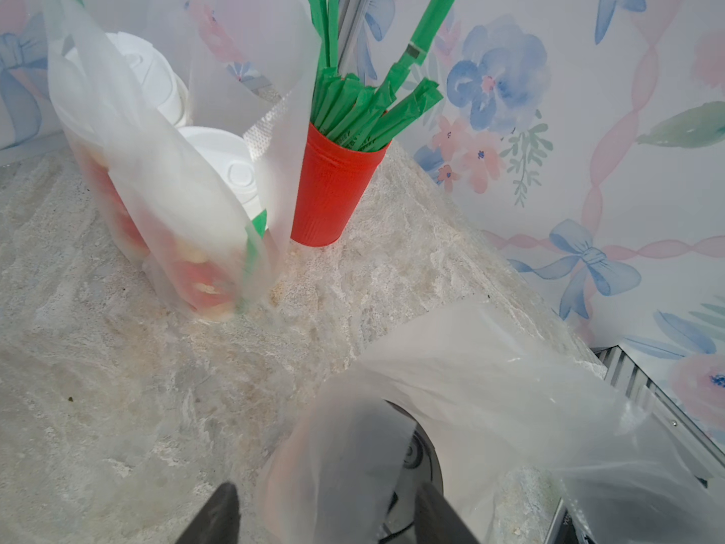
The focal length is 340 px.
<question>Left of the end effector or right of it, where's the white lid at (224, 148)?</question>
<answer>left</answer>
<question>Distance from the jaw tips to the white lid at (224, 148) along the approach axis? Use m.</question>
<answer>0.189</answer>
